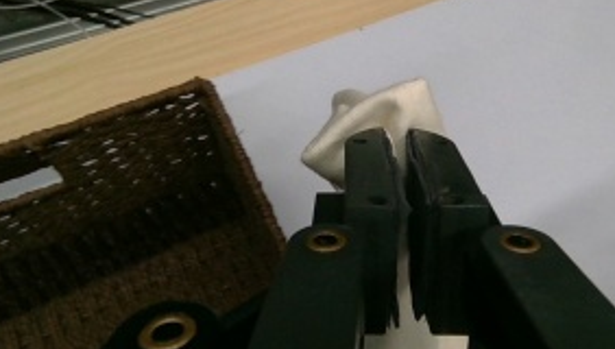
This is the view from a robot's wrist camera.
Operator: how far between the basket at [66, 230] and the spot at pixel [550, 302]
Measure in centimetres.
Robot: 33.7cm
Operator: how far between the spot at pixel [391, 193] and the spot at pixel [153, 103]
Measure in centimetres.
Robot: 20.8cm
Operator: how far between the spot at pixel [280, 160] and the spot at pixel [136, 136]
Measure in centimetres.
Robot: 12.4cm
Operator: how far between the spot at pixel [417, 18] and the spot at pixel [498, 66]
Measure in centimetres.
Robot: 9.0cm
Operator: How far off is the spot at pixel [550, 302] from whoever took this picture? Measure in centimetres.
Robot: 5.8cm
